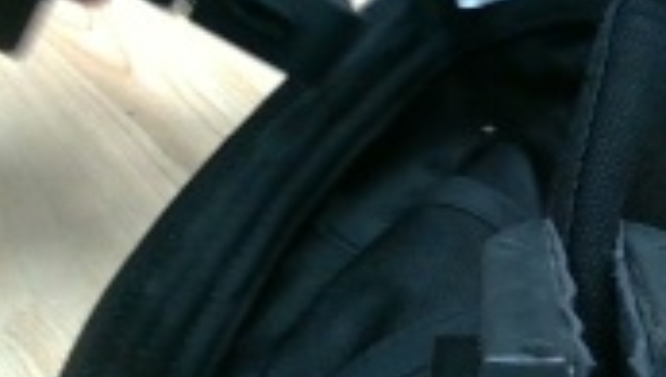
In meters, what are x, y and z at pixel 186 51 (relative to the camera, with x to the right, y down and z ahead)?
(-0.053, -0.052, 0.340)

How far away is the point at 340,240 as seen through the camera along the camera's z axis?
22.3 cm

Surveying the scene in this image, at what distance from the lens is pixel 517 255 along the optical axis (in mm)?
96

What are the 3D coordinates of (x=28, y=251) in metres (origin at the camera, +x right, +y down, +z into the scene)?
(-0.085, 0.019, 0.264)

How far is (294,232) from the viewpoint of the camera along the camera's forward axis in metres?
0.222

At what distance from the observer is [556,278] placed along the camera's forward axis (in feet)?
0.294

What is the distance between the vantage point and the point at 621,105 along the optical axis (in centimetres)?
11.2

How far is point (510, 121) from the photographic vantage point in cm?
23.0

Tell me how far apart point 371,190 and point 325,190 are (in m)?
0.013

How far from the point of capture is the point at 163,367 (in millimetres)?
192

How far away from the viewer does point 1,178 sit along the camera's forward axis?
0.292m

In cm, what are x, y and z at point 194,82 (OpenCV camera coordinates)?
(-4.8, -3.8, 32.4)

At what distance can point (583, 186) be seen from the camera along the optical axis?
0.348 feet

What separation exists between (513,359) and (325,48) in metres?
0.149

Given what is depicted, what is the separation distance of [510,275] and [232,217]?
5.14 inches

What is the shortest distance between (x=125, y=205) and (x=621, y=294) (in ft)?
0.680

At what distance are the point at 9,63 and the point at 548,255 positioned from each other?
29.4cm
